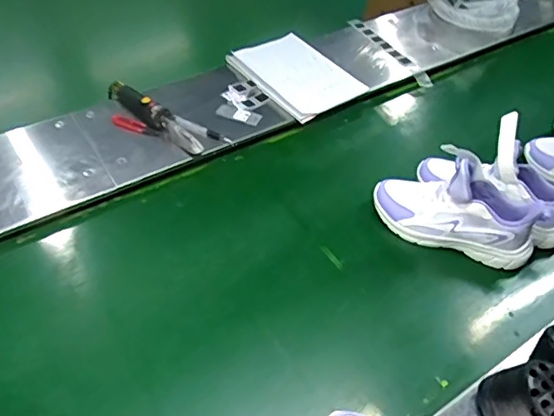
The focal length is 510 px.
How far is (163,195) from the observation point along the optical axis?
88.3 cm

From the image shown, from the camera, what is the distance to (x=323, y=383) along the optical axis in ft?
2.22

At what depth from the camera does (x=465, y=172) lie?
0.79 meters

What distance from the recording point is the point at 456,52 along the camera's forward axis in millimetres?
1262

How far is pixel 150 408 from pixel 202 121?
55.6 centimetres

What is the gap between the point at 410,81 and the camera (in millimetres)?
1164

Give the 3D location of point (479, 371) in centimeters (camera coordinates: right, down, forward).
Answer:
(27.8, 22.5, 70.8)

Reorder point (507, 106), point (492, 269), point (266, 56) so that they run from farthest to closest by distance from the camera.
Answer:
1. point (507, 106)
2. point (266, 56)
3. point (492, 269)

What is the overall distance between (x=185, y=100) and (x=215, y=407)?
0.64 metres

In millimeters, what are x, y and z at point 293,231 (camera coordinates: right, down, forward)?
(27, 39, 851)

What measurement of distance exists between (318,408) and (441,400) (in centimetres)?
16.3

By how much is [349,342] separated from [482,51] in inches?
36.74

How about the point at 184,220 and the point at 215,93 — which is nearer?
the point at 184,220

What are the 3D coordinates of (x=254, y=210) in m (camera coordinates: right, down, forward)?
(-0.037, 0.005, 0.871)

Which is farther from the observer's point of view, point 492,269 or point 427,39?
point 427,39

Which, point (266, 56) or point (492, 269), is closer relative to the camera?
point (492, 269)

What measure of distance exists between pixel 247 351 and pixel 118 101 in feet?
1.96

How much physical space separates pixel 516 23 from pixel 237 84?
0.76 m

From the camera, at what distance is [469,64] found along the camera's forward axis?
1.28 metres

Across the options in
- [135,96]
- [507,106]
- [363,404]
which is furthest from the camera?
[507,106]

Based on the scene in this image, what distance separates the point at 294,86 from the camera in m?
1.08

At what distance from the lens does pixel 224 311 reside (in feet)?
2.41

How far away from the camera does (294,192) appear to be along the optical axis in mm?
915
